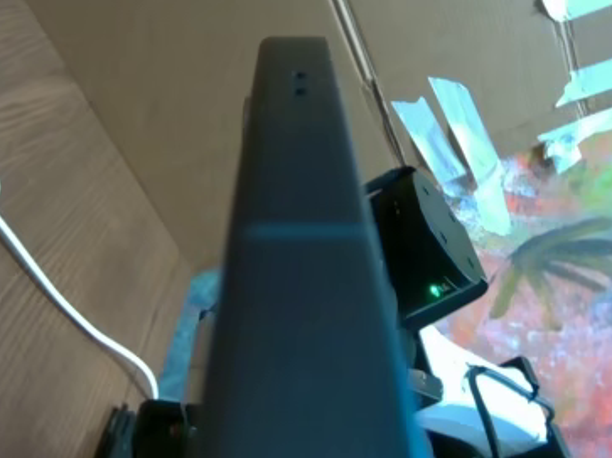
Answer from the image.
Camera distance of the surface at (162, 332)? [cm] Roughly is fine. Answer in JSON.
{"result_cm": 85}
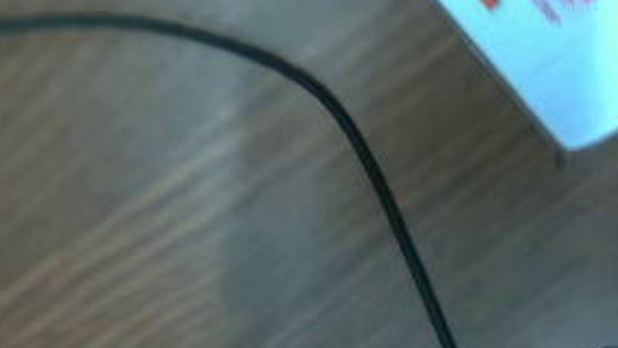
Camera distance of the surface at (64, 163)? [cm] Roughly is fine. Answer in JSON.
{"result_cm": 28}
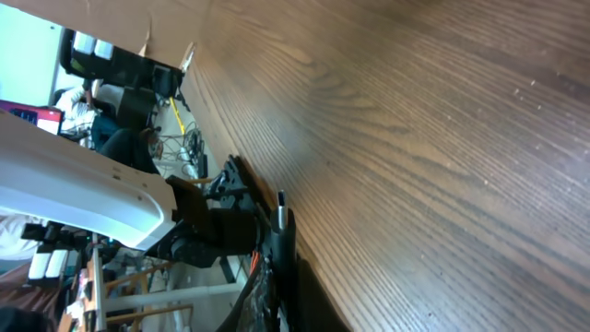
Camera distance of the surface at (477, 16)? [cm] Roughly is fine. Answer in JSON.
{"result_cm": 26}
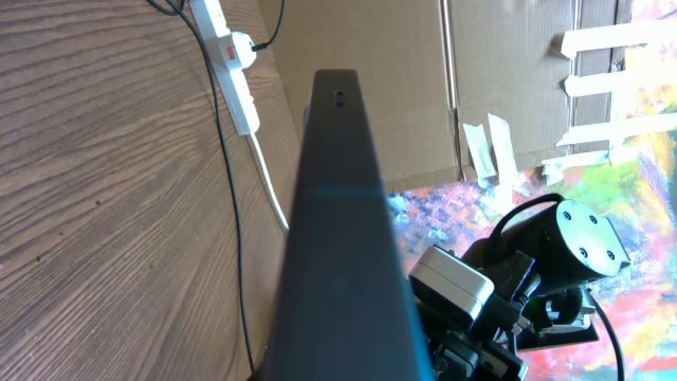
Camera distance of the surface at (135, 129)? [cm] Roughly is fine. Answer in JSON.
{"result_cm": 32}
